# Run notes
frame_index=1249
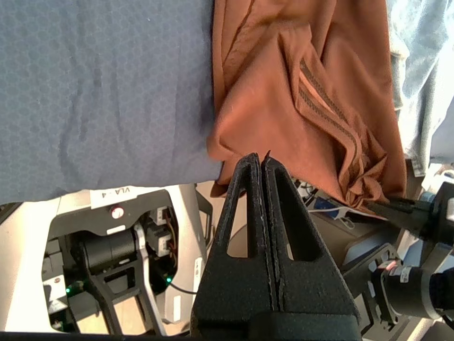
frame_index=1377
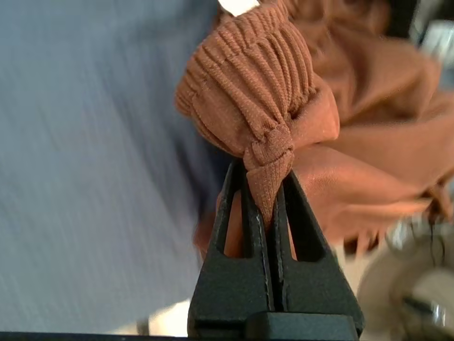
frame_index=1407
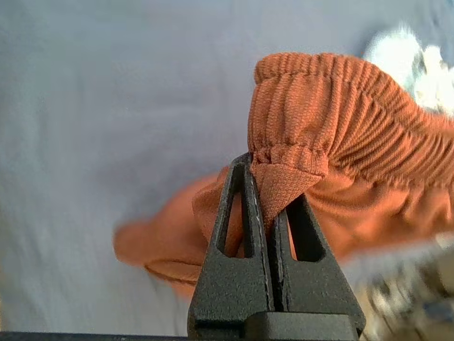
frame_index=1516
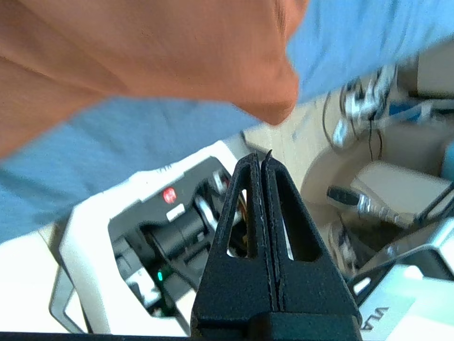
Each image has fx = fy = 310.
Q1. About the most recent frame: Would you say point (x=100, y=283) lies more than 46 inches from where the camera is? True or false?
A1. False

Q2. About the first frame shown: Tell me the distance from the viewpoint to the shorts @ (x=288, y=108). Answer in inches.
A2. Estimated at 12.6 inches.

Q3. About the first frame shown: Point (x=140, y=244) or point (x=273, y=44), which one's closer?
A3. Point (x=273, y=44) is nearer the lens.

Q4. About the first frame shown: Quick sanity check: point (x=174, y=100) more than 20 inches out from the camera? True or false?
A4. False

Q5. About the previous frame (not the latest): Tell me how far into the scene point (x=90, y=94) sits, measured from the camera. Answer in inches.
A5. Looks like 16.6 inches.

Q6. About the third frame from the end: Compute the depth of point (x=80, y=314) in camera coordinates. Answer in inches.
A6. It's 9.5 inches away.

